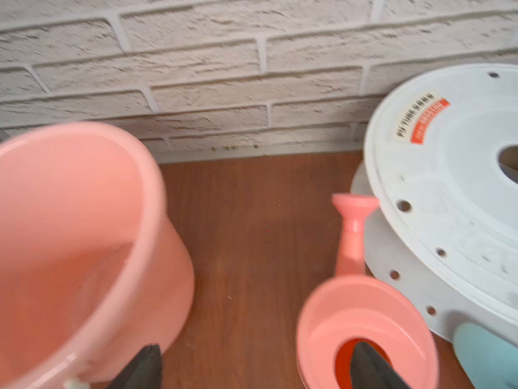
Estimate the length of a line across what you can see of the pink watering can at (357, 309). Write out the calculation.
Actual size ≈ 8.3 cm
Endpoints: (296, 334), (400, 293)
Size in pixels = √((400 − 296)² + (334 − 293)²) = 112 px
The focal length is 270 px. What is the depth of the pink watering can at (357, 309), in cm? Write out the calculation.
Distance from the camera = focal length × actual size ÷ size in pixels = 270 × 8.3 ÷ 112 = 20.0 cm
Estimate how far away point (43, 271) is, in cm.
30.3
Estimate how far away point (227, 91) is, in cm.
39.1
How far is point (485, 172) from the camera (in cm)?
26.8
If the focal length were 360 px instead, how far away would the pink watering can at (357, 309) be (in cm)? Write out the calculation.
Distance from the camera = focal length × actual size ÷ size in pixels = 360 × 8.3 ÷ 112 = 26.7 cm
